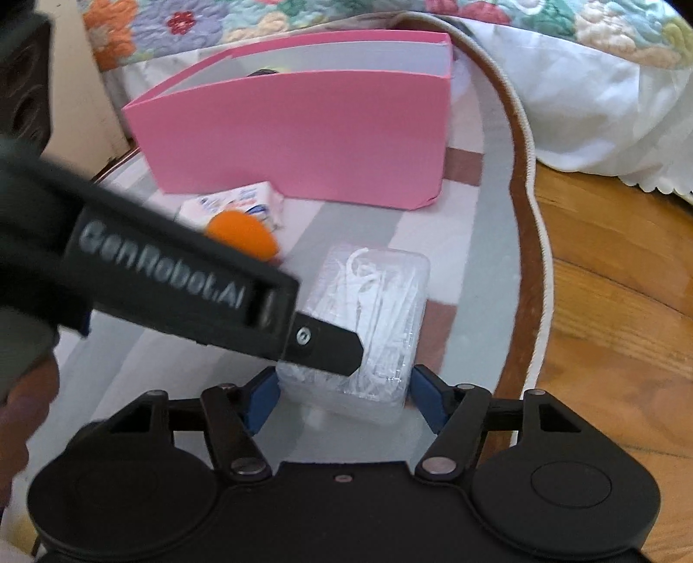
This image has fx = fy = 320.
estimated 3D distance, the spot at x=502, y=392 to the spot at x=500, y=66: 31.4 centimetres
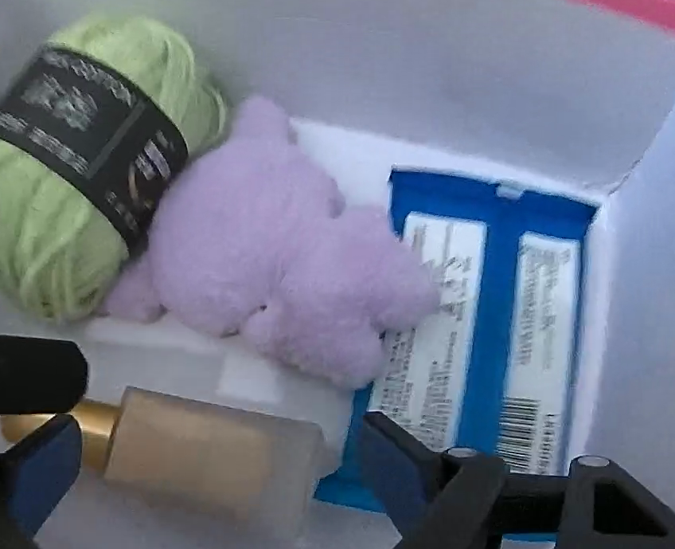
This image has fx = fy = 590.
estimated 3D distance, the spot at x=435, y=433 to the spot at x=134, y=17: 18.2 centimetres
